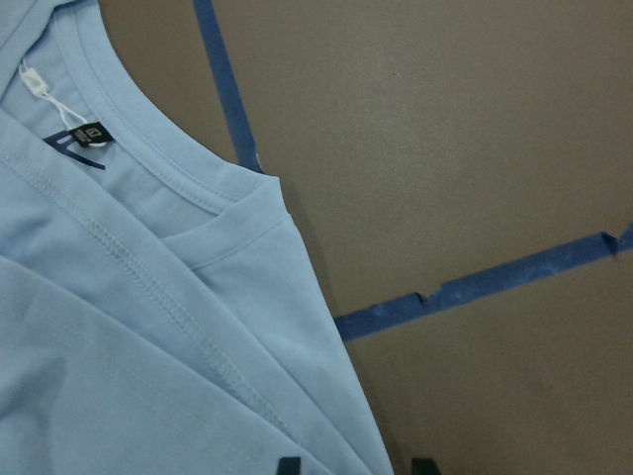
Query: What's the additional depth of the spot at (x=335, y=125) compared with the spot at (x=370, y=289)?
Result: From the camera, the spot at (x=335, y=125) is more distant than the spot at (x=370, y=289) by 1.2 in.
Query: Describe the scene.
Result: A light blue garment lies folded on a brown surface, with its neckline and a small dark label visible at the upper left. Strips of dark blue tape run across the surface. Two dark tips show at the bottom edge of the view.
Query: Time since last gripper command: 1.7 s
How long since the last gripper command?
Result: 1.7 s
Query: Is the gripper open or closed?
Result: The gripper looks open, with a gap between its two dark tips.
Query: I'm wondering how far the spot at (x=415, y=45) is from the spot at (x=162, y=205).
Result: The estimated distance from the spot at (x=415, y=45) to the spot at (x=162, y=205) is 5.7 in.
Query: What is the depth value of the cloth at (x=149, y=347)?
Result: The depth of the cloth at (x=149, y=347) is 7.0 in.
Query: Say how far the cloth at (x=149, y=347) is from the spot at (x=558, y=349).
Result: Between the cloth at (x=149, y=347) and the spot at (x=558, y=349), the distance is 6.0 in.
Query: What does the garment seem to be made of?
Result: Soft knit fabric
